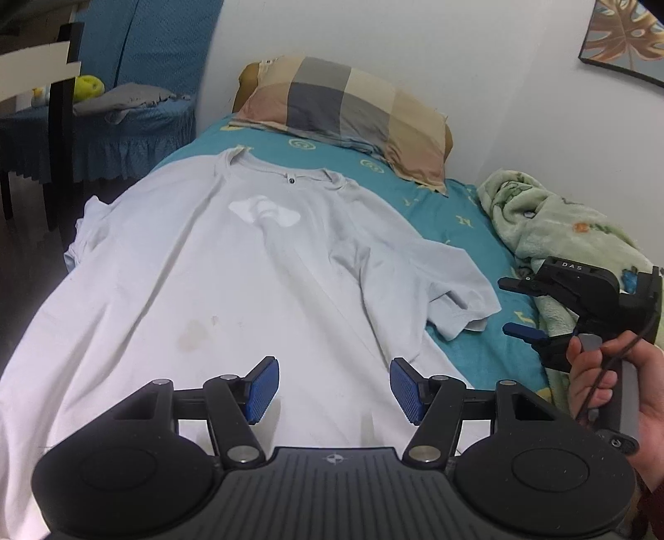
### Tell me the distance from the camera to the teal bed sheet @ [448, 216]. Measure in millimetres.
754

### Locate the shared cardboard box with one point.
not in view

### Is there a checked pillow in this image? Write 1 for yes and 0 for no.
1

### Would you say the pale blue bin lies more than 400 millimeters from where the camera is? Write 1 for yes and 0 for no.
pale blue bin not found

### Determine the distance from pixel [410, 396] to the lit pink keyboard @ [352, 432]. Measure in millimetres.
not in frame

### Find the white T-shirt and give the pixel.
[233, 283]

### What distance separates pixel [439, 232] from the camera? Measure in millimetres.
637

